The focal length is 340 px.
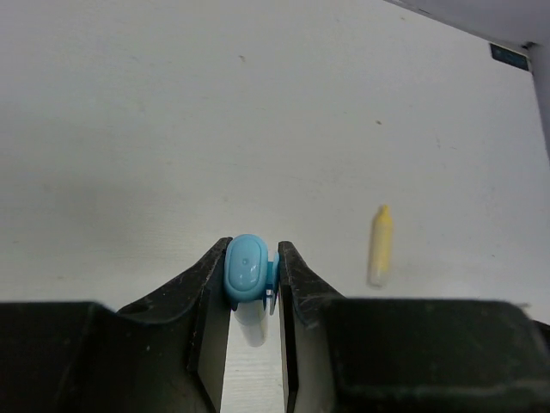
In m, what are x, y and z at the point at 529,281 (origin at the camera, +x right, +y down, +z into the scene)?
(0.410, 0.113, 0.523)

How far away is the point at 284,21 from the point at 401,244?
0.335 metres

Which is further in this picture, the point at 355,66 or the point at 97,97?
the point at 355,66

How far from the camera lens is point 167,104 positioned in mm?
363

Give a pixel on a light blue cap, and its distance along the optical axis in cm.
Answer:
[245,270], 11.9 cm

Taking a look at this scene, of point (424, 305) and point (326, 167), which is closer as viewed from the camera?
point (424, 305)

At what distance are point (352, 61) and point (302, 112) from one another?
0.127 m

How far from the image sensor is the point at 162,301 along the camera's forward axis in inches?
3.15

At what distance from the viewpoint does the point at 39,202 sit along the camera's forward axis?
301mm

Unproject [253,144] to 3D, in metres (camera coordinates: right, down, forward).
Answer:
(-0.017, -0.076, 0.393)

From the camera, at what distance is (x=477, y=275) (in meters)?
0.483

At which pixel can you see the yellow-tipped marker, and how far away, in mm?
(379, 245), 418 mm

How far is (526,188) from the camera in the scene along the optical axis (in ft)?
1.860

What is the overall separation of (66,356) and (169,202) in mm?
319

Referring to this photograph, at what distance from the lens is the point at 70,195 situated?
31.1cm

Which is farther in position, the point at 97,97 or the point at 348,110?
the point at 348,110

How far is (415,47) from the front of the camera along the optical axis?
21.07 inches

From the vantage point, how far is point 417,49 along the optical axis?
0.536 m

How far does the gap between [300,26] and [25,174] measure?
0.374 metres
